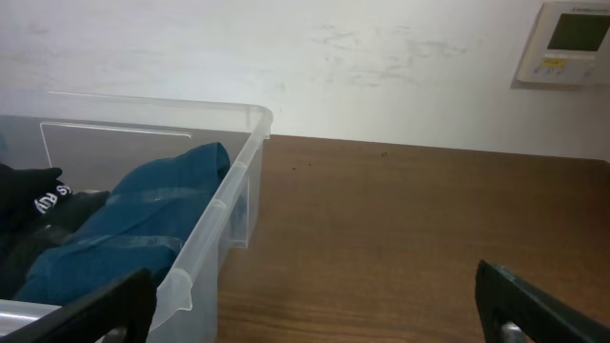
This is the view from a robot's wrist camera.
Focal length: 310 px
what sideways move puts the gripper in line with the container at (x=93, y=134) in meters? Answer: left 0.258m
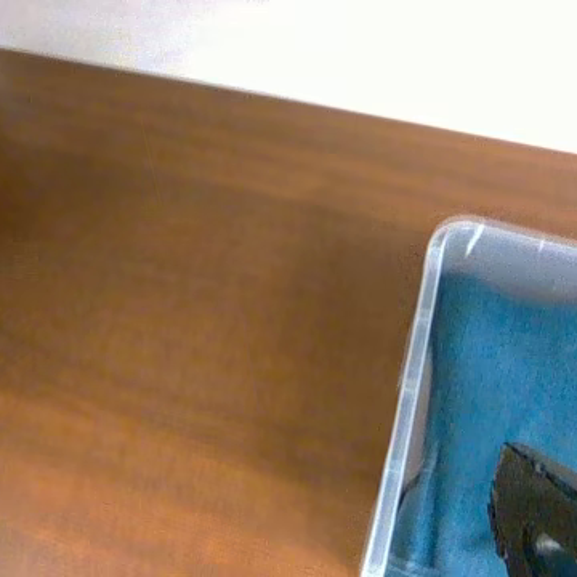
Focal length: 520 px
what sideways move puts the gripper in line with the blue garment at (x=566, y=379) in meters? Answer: right 0.208m
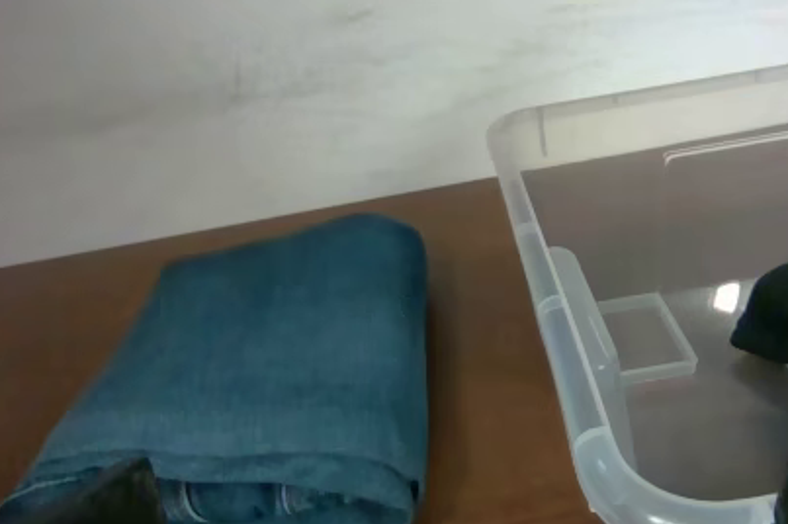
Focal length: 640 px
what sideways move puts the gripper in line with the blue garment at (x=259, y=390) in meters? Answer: left 0.108m
